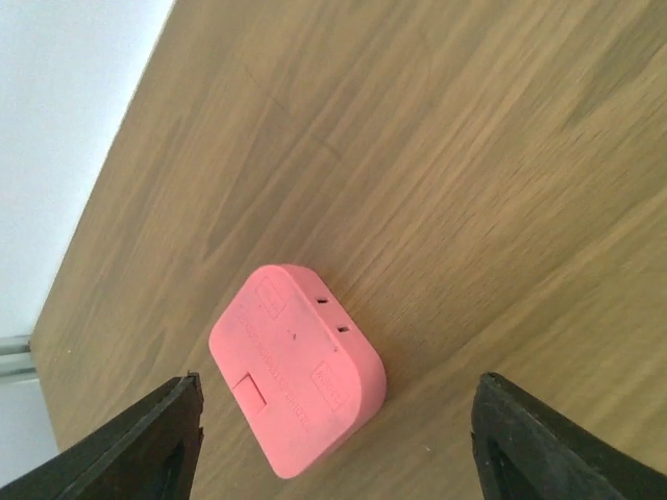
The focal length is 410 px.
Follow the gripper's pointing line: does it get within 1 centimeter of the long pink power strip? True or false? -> false
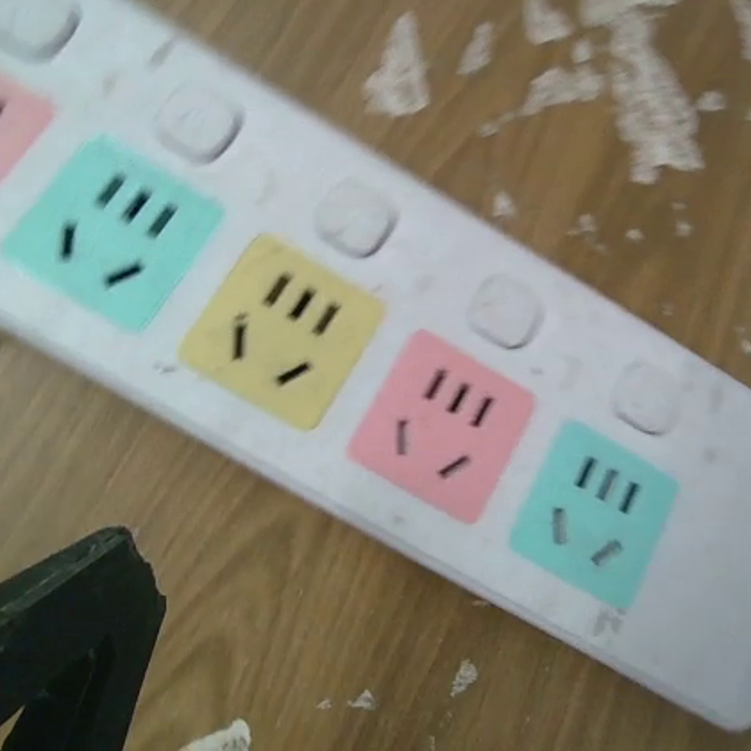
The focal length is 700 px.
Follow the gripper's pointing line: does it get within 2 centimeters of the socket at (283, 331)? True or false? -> false
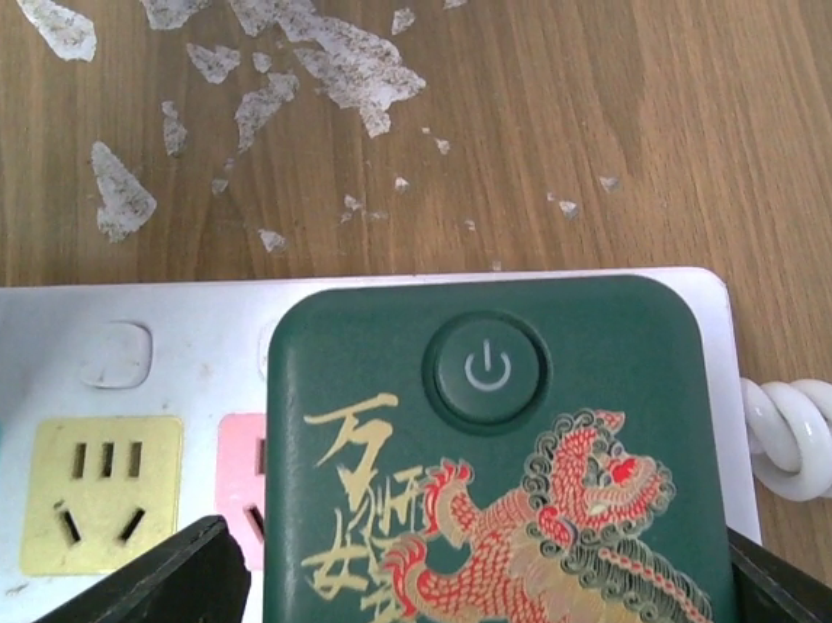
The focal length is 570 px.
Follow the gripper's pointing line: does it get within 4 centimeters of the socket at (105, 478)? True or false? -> false
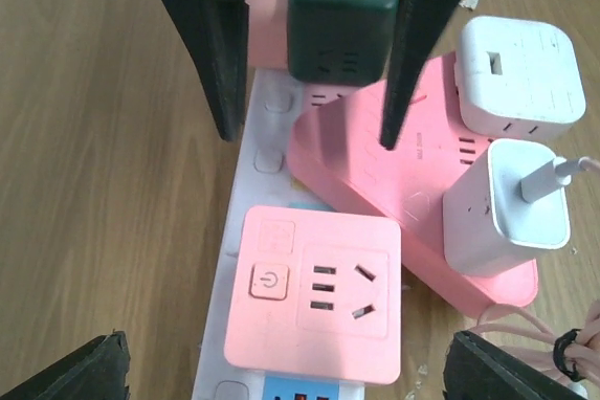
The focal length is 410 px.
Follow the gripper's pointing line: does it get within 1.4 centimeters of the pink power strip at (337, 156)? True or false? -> false
